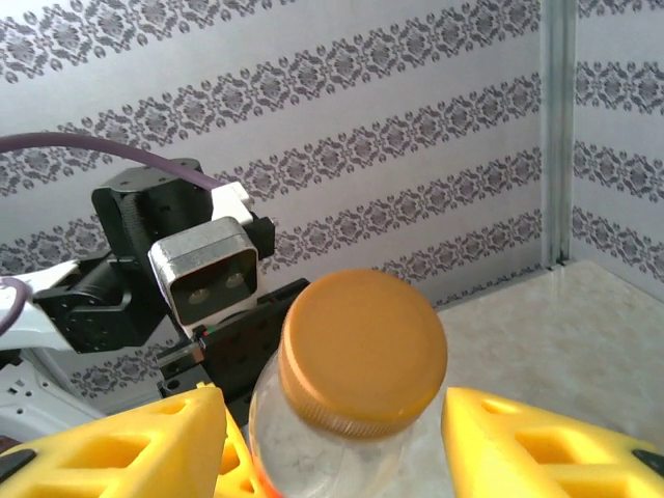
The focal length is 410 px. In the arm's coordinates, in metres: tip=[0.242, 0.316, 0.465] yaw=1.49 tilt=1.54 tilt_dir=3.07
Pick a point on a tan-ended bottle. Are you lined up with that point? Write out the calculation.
Tan-ended bottle: pixel (358, 365)
Where the gripper would land if lowered straight down: (334, 407)
Error right in the image ≈ 0.008 m
Error up in the image ≈ 0.004 m
Image right, in the arm's axes = (cos(yaw), sin(yaw)) = (cos(1.49), sin(1.49)) = (0.081, 0.997)
Image up, in the arm's axes = (-sin(yaw), cos(yaw)) = (-0.997, 0.081)
Move = error right · image right + error up · image up = 0.008 · (0.081, 0.997) + 0.004 · (-0.997, 0.081) = (-0.003, 0.008) m
Goal = tip + move = (0.242, 0.316) + (-0.003, 0.008) = (0.239, 0.324) m
Distance to move = √((-0.003)² + 0.008²) = 0.009 m
Lined up (within 0.02 m)? 0.009 < 0.02, so yes
